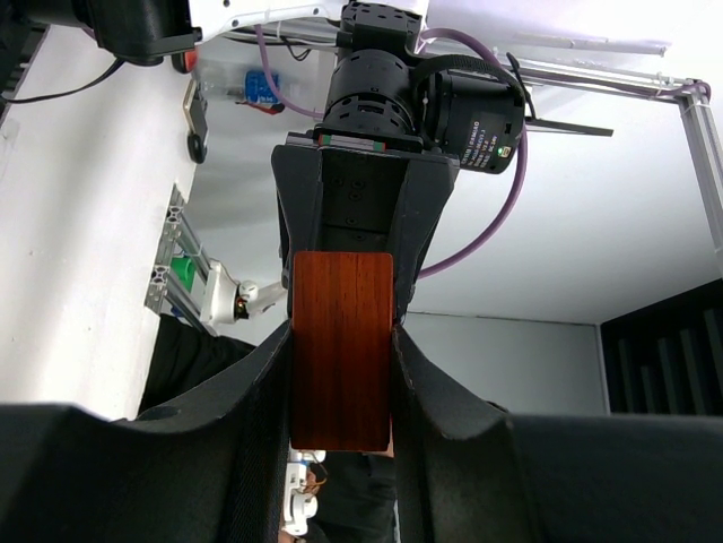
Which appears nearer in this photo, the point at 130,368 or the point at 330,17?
the point at 330,17

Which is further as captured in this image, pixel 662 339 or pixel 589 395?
pixel 589 395

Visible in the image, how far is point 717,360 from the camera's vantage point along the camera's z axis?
228.4 centimetres

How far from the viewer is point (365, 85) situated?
24.9 centimetres

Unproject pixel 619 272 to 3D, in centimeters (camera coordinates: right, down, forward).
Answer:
(120.1, -1.0, 202.8)

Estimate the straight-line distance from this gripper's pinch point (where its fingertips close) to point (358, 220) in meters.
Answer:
0.085

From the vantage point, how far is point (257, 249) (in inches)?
71.44

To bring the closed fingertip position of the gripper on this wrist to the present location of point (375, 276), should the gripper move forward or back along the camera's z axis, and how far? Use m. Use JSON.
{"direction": "back", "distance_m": 0.020}

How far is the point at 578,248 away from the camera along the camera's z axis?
1.808m

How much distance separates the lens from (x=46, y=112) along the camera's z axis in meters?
0.455

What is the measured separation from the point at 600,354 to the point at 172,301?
2735mm

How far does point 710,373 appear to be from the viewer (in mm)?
2344

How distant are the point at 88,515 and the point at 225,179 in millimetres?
1370

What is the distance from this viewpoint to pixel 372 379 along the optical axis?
0.127m

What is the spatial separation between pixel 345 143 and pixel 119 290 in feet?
1.885

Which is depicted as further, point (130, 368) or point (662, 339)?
point (662, 339)

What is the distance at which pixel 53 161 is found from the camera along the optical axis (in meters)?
0.473

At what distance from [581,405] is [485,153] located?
290.2 cm

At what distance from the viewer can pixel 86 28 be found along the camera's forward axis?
384 mm

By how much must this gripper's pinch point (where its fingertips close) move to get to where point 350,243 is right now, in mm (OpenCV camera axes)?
(1, -34, 87)

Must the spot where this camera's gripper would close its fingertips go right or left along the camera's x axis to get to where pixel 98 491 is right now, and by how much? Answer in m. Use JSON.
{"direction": "left", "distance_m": 0.020}

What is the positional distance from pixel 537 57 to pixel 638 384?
8.085ft

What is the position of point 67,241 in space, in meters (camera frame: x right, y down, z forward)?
(-0.342, -0.038, 0.512)

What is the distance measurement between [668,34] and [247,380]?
0.927 m

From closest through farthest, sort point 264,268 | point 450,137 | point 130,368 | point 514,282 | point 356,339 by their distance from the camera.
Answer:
1. point 356,339
2. point 450,137
3. point 130,368
4. point 264,268
5. point 514,282

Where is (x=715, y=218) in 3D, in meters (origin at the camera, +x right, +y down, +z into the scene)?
(0.597, -0.093, 0.733)

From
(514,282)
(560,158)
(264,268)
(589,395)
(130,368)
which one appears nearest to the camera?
(130,368)
